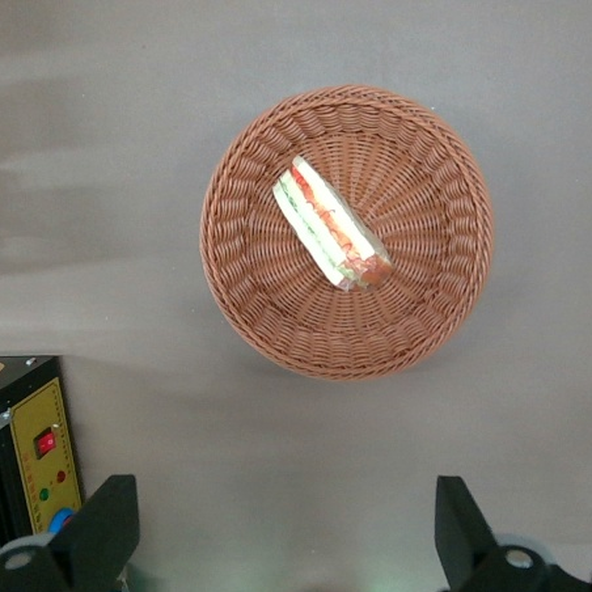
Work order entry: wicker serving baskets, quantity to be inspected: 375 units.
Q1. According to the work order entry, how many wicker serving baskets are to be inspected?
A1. 375 units

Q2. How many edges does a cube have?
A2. Twelve edges

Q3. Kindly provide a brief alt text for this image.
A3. A sandwich in a round woven basket, viewed from above a robotic gripper.

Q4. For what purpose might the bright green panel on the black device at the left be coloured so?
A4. The panel is yellow, not green.

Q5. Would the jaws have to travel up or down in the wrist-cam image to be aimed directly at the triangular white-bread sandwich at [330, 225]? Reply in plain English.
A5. Move the hand up.

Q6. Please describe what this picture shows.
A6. A wrapped sandwich lies in a round, reddish-brown wicker basket on a grey surface, with a black and yellow device at the left edge and two dark gripper fingers at the bottom.

